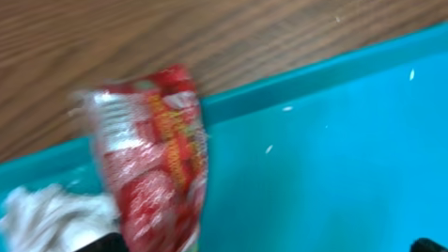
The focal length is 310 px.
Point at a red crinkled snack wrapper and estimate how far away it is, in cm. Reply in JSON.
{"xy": [142, 110], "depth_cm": 17.2}
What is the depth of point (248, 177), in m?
0.209
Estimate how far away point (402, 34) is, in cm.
21.8
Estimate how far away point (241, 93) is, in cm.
20.1
